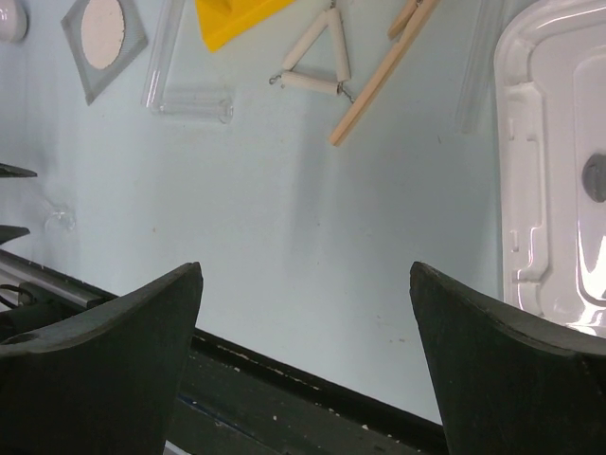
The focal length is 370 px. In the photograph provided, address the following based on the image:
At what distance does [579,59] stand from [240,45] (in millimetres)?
267

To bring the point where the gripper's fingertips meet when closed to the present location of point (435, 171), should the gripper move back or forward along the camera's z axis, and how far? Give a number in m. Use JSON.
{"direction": "forward", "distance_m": 0.118}

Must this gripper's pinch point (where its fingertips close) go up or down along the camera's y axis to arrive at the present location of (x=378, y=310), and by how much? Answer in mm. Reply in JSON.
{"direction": "down", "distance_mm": 47}

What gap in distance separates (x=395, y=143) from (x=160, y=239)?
276mm

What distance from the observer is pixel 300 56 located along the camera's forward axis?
1.013 ft

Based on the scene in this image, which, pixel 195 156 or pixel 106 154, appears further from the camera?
pixel 106 154

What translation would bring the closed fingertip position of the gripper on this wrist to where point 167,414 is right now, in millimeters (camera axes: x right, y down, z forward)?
(-42, 40, -36)

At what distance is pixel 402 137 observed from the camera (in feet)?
0.909

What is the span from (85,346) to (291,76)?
0.934 feet

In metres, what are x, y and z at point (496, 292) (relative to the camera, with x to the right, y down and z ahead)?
(0.130, 0.043, 0.253)

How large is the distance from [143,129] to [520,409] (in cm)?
43.5

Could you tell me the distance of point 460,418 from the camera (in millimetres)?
100

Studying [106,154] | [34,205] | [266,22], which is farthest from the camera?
[34,205]

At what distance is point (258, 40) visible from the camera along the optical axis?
332 mm

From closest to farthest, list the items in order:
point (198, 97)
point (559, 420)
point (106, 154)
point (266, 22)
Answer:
point (559, 420), point (266, 22), point (198, 97), point (106, 154)

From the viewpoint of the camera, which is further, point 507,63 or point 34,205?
point 34,205

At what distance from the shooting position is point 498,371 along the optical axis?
0.262ft

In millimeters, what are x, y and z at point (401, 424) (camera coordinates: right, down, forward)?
(75, 155, 293)

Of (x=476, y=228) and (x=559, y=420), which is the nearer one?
(x=559, y=420)

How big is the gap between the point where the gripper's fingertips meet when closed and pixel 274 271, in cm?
19.5

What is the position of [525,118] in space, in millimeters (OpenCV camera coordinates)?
(140, -71, 234)

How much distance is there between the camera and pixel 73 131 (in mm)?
479

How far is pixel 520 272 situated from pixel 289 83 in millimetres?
230

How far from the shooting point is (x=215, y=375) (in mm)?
382

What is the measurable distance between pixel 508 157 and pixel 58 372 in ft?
0.849

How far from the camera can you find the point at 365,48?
0.938 ft

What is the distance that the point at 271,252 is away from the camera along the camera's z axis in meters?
0.341
